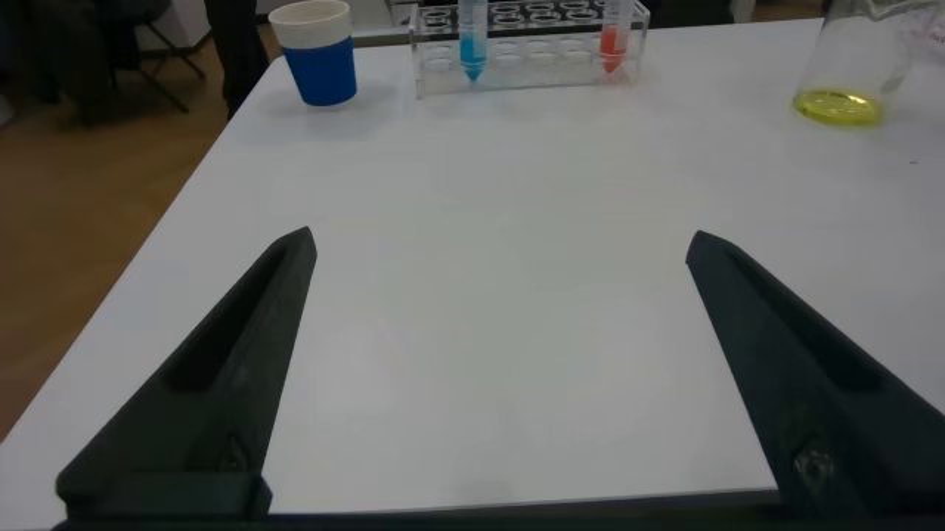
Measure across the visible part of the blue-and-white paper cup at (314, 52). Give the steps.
True size ≈ 6.4 cm
Opposite edges: (285, 56), (351, 49)
Size in pixels = sqrt((351 - 285)^2 + (56 - 49)^2) = 66 px
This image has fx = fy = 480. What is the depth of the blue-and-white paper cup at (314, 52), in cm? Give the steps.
Distance from the camera = focal length * true size / size in pixels = 480 * 6.4 / 66 = 46.5 cm
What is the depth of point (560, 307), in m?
0.291
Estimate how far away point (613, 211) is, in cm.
35.6
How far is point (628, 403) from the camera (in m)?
0.241
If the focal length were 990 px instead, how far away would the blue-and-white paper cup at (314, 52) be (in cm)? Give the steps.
Distance from the camera = focal length * true size / size in pixels = 990 * 6.4 / 66 = 96.0 cm
